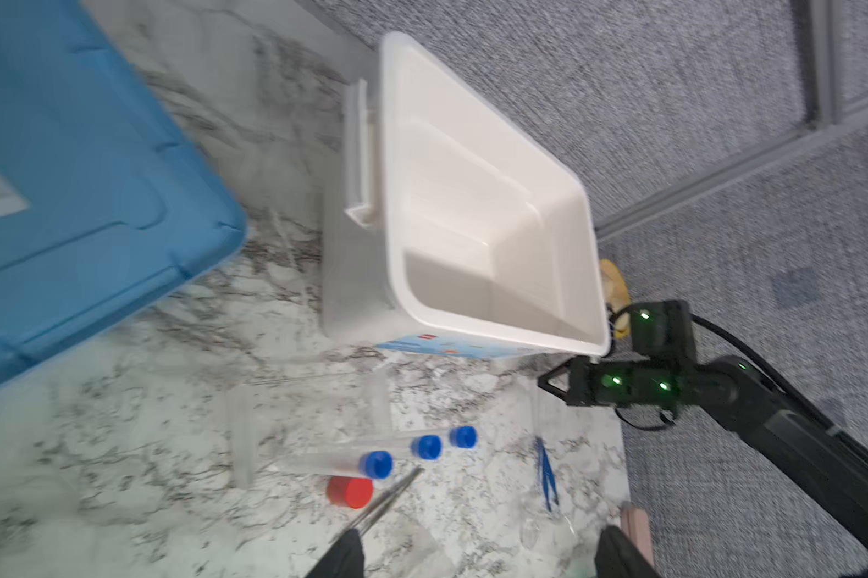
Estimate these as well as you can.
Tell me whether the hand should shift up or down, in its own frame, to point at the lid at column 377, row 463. down
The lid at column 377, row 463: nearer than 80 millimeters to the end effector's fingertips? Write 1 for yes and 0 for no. 0
